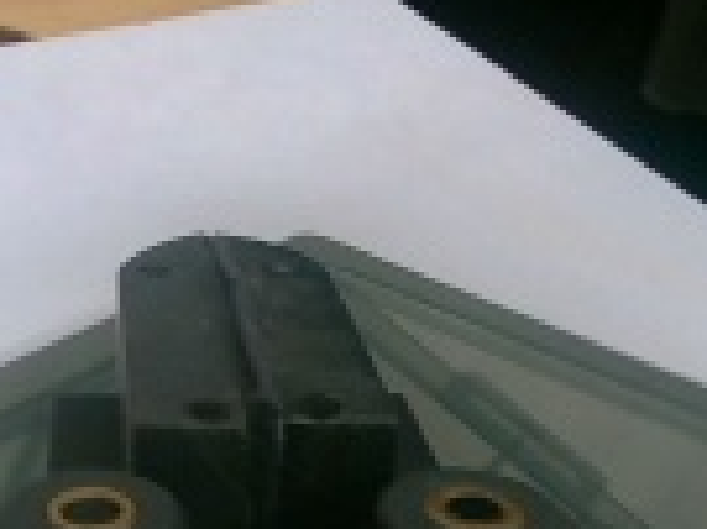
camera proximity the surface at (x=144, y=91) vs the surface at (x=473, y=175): The surface at (x=144, y=91)
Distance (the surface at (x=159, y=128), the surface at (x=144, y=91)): 0.024 metres
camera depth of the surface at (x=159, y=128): 0.398 metres
